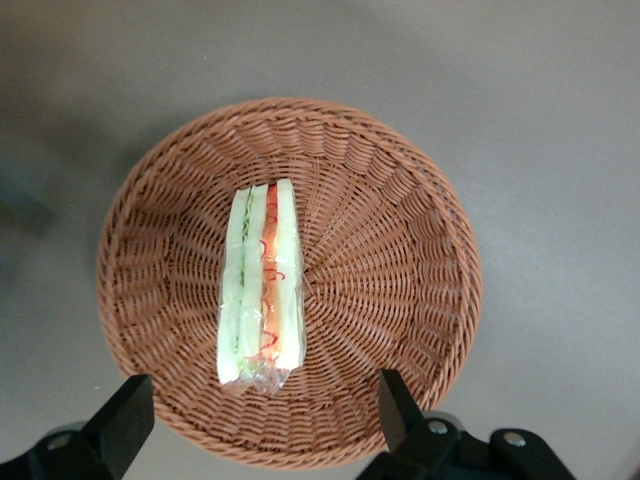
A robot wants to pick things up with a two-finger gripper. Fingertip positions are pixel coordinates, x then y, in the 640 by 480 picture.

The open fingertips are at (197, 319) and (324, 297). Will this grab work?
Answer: Yes

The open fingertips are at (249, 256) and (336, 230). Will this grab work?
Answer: No

